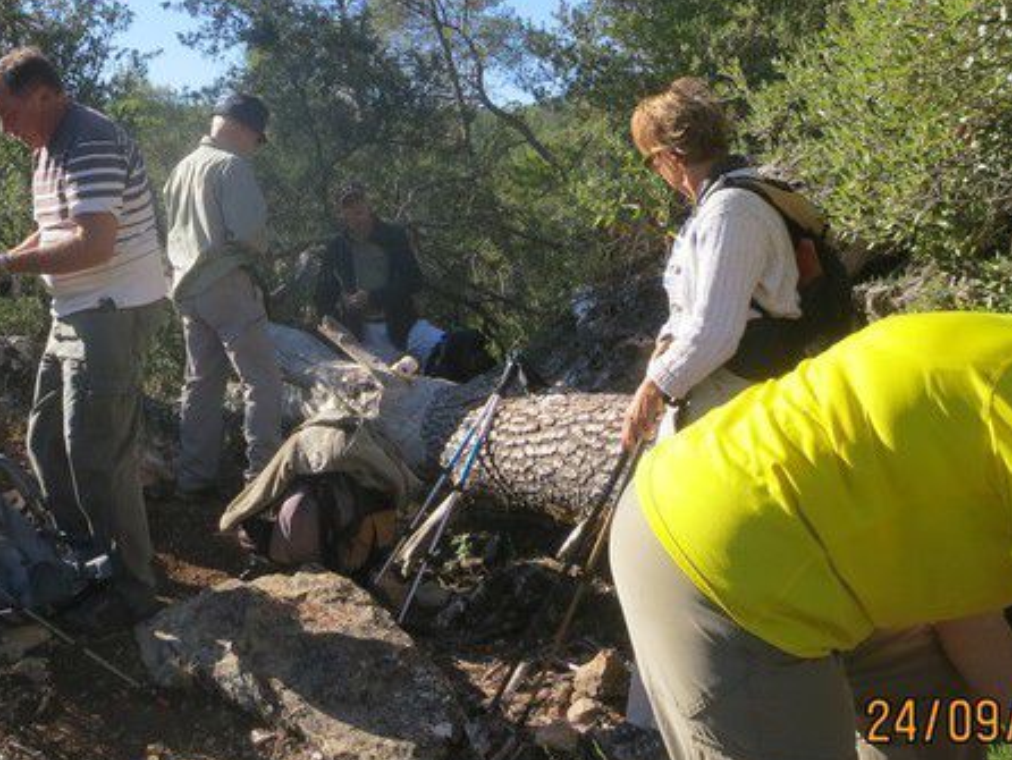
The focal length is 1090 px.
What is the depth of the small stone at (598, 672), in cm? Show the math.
Edges: (574, 675), (630, 675)
True size ≈ 16.8 cm
Size in the image = 630 − 574 = 56 px
Distance = focal length × true size ÷ size in the image = 1090 × 16.8 ÷ 56 = 327.0 cm
